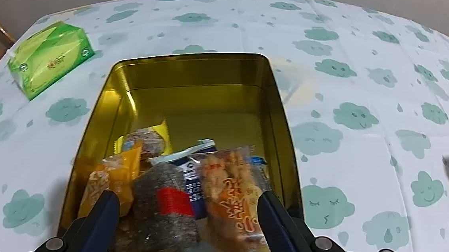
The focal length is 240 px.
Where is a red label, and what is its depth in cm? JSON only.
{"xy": [165, 210], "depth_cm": 15.0}
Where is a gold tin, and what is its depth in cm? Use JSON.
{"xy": [189, 58], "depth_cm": 26.2}
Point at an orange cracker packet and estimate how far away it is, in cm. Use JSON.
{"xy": [229, 199], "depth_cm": 15.9}
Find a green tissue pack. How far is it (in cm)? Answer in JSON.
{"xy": [50, 60], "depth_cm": 31.8}
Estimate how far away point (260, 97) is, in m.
0.27
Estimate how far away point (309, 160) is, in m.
0.22
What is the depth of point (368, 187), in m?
0.19
